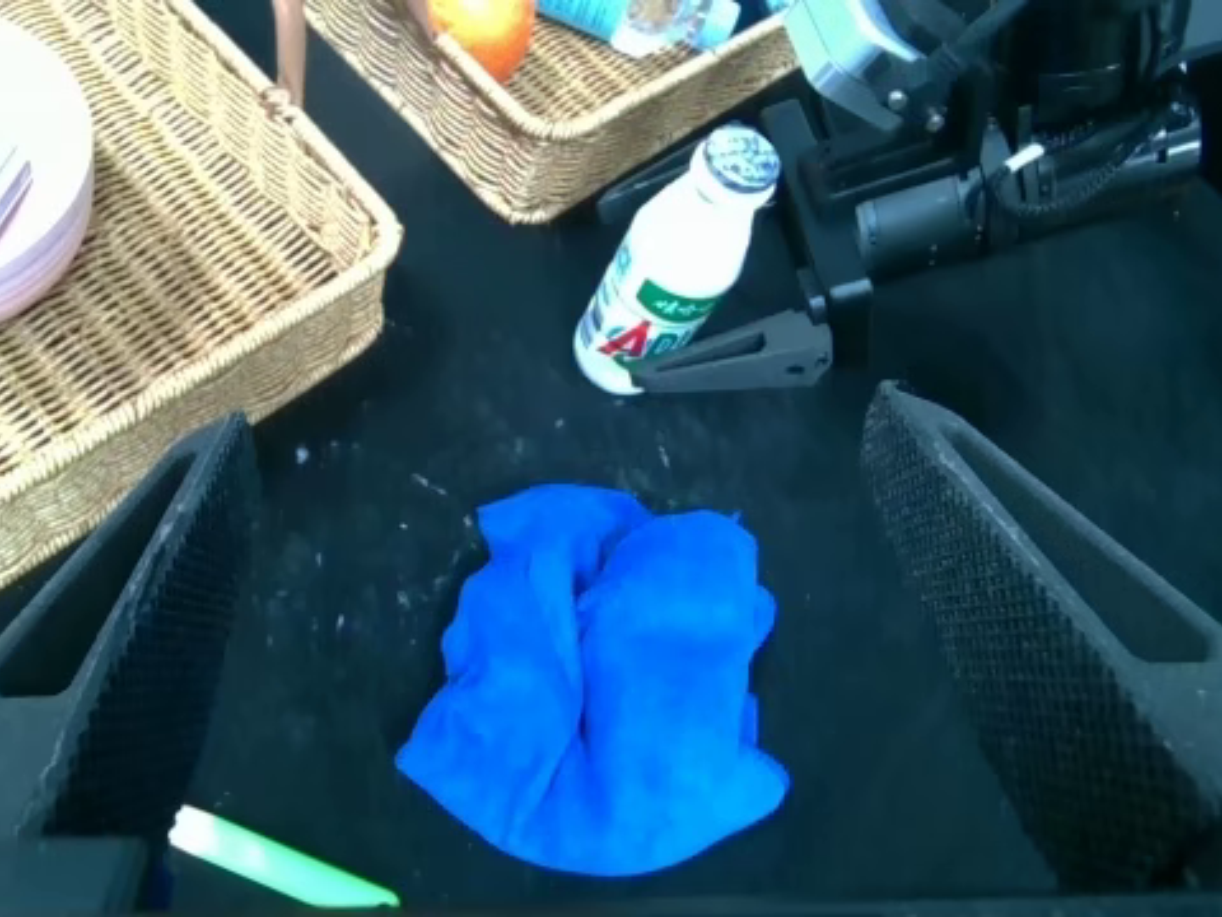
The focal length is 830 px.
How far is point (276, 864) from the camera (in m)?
0.29
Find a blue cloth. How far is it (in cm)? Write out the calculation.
Location: (586, 752)
Edges: (560, 868), (678, 516)
Span in the image = sqrt((678 - 560)^2 + (868 - 516)^2) = 371 px
Actual span ≈ 14.5 cm
Distance from the camera = focal length * actual span / span in the image = 830 * 14.5 / 371 = 32.4 cm
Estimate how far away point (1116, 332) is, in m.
0.52
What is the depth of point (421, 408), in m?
0.40
